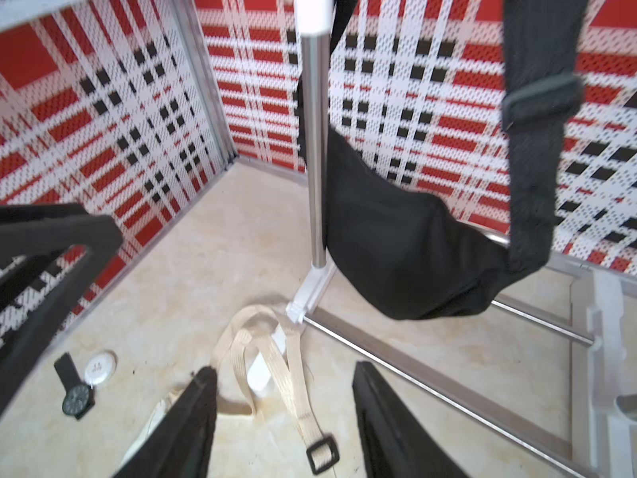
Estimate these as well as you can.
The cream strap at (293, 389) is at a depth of thirty-eight centimetres.
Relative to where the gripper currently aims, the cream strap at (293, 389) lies one centimetre to the right and twenty-six centimetres down.
